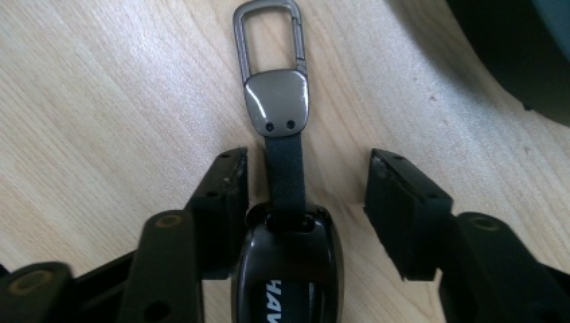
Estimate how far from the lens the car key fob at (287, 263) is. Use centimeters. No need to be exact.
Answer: 10 centimeters.
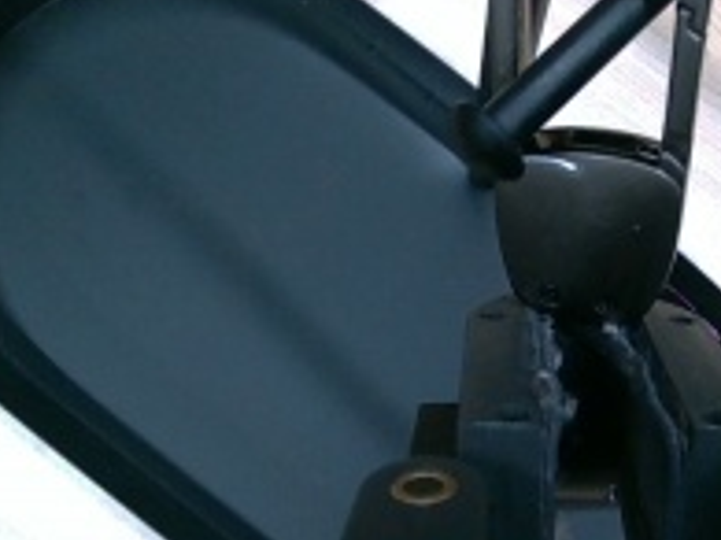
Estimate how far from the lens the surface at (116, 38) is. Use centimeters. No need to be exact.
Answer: 28 centimeters.
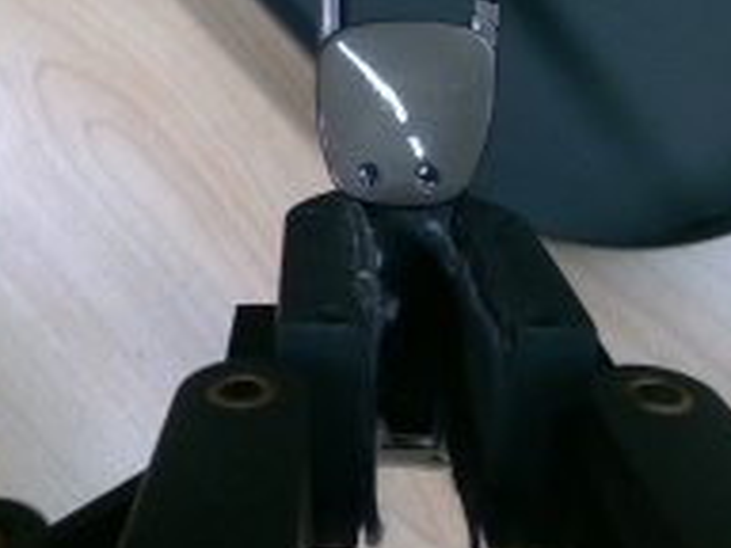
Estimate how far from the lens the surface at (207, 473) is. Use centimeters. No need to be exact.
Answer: 6 centimeters.
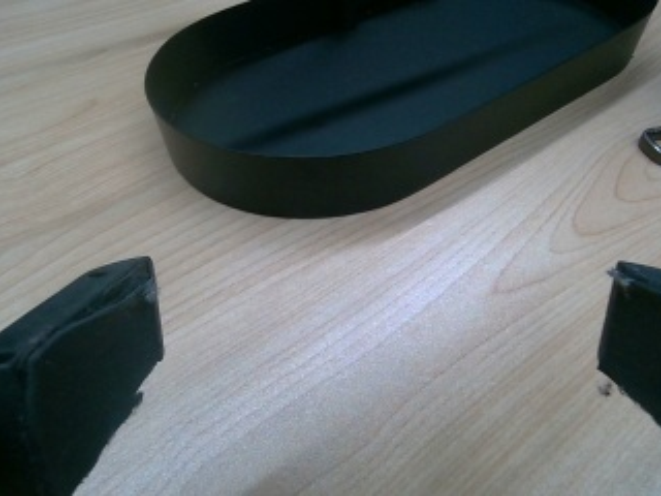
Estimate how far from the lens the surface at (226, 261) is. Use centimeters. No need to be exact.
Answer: 17 centimeters.
